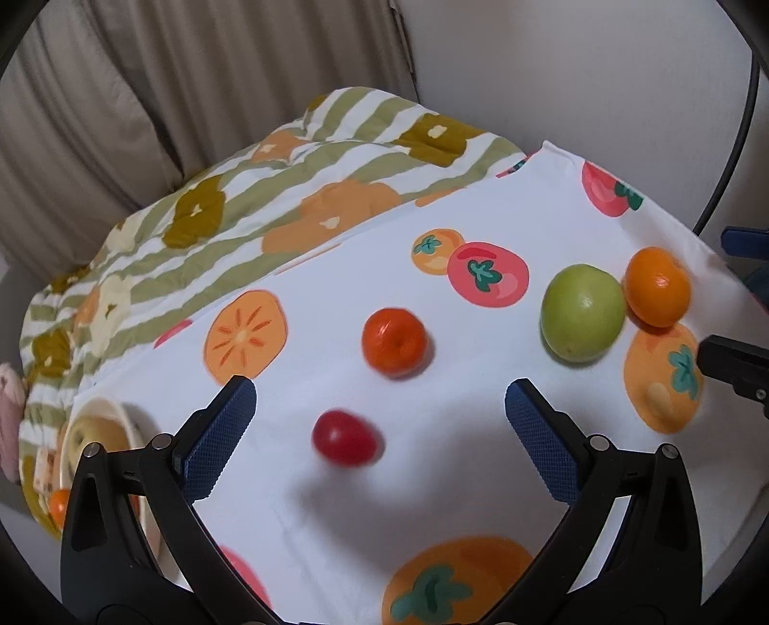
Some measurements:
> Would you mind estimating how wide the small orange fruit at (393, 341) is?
4 cm
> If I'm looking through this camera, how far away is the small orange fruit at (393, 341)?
16 cm
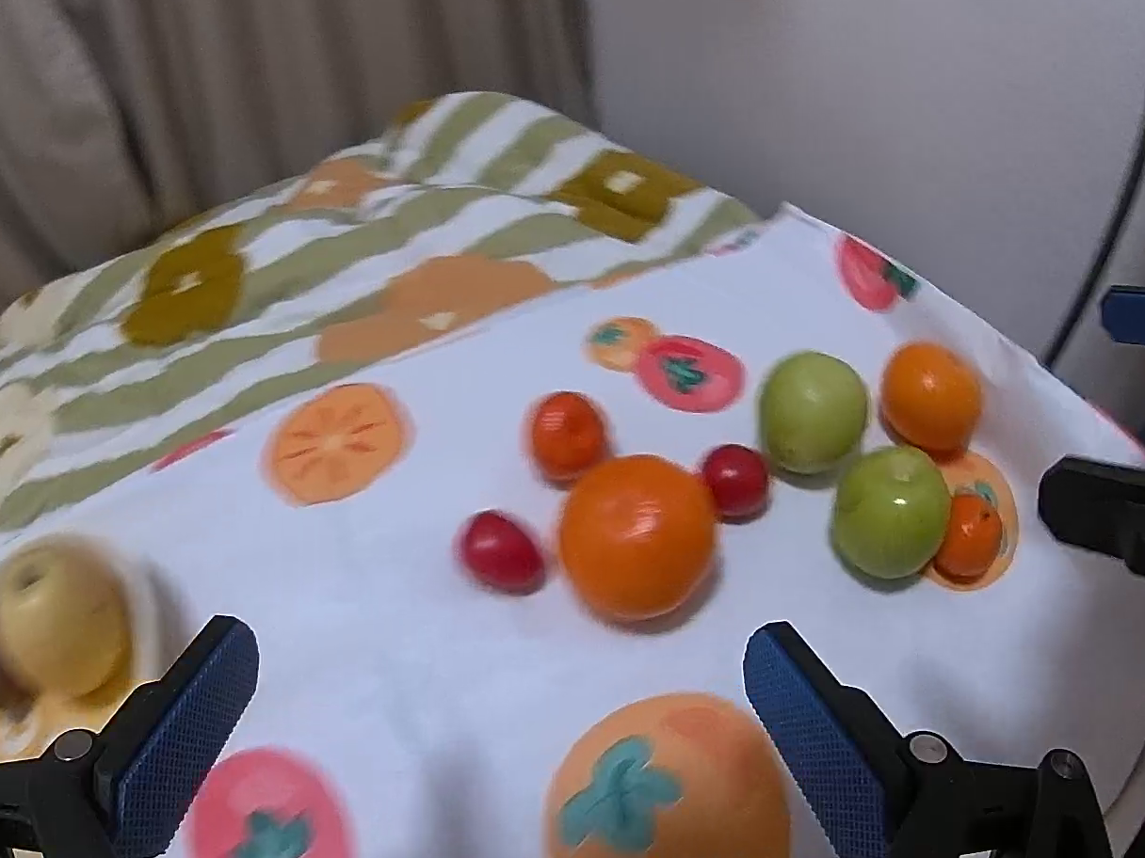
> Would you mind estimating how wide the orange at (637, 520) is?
6 cm
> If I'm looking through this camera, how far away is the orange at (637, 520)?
19 cm
